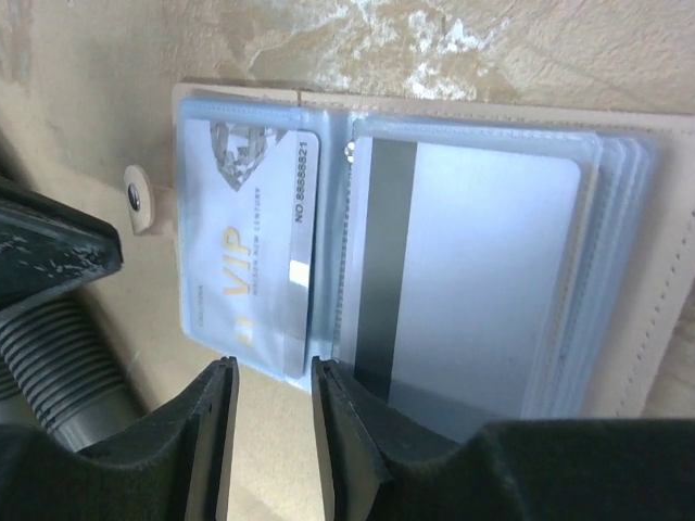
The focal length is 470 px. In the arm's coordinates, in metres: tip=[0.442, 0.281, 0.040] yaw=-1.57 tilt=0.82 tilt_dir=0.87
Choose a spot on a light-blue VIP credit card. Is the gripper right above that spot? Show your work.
Light-blue VIP credit card: pixel (247, 240)
Where the gripper would land: (307, 361)
Offset right in the picture: about -0.023 m
Offset up in the picture: about 0.040 m
Picture right, in the arm's axes = (cos(yaw), sin(yaw)) = (cos(-1.57), sin(-1.57)) = (0.001, -1.000)
Picture up, in the arm's axes = (-sin(yaw), cos(yaw)) = (1.000, 0.001)
Move = offset right * picture right + offset up * picture up = -0.023 * (0.001, -1.000) + 0.040 * (1.000, 0.001) = (0.040, 0.023) m
New position = tip + move = (0.442, 0.281) + (0.040, 0.023) = (0.482, 0.304) m
Length of the move = sqrt(0.040^2 + 0.023^2) = 0.046 m
Lined up (within 0.02 m)? 0.046 >= 0.02, so no
